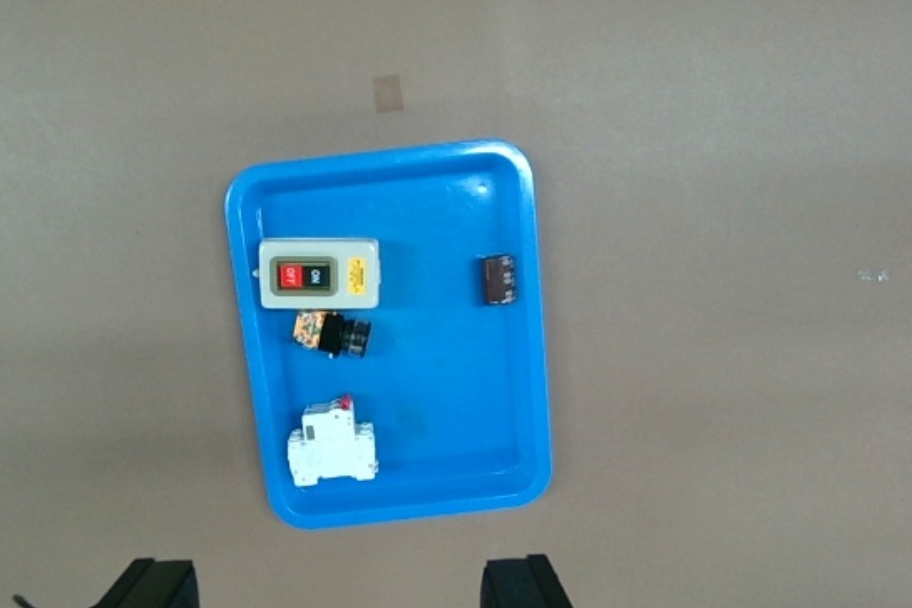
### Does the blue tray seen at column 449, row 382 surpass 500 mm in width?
no

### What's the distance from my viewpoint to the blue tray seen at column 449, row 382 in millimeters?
approx. 611 mm

